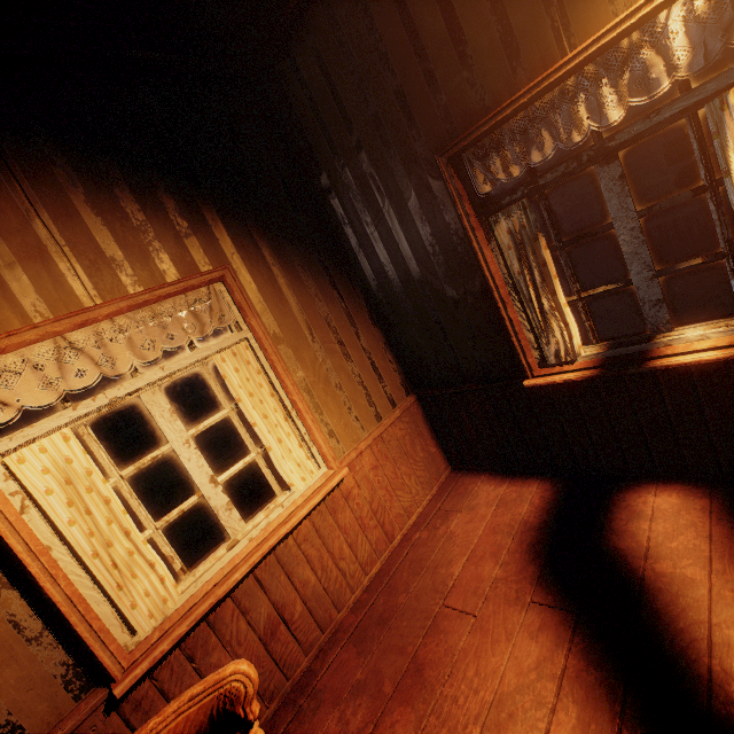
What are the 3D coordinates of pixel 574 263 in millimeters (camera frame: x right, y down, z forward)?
(5967, -2992, 10578)

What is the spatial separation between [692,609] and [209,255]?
125 inches

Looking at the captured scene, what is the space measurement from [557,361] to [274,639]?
248cm

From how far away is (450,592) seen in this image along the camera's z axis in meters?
2.32

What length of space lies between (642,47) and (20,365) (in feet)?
10.1

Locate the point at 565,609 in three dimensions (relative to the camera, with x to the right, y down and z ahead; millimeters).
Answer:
(1033, 1259, 1905)

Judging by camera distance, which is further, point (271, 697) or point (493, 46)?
point (271, 697)

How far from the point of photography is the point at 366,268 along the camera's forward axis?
10.4 feet

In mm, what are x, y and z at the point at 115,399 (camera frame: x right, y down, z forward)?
(-1313, 170, 1914)

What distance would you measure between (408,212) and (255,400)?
1724 millimetres

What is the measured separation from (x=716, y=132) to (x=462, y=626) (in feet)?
8.90

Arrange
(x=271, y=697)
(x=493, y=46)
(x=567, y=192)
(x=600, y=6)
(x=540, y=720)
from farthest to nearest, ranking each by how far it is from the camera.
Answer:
(x=567, y=192) → (x=271, y=697) → (x=493, y=46) → (x=600, y=6) → (x=540, y=720)

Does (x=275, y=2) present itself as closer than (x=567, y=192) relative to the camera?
Yes

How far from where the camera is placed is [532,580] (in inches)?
84.1

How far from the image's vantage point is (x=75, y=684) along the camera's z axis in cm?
164

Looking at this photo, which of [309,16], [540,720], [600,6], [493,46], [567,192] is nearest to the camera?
[540,720]

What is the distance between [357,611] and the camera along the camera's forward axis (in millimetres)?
2523

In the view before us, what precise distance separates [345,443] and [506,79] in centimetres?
249

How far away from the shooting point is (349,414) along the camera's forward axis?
2.93m

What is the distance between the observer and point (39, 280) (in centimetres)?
181

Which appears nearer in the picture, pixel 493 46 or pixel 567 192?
pixel 493 46

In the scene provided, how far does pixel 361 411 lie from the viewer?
3020 mm

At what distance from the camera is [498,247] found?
2.37 m
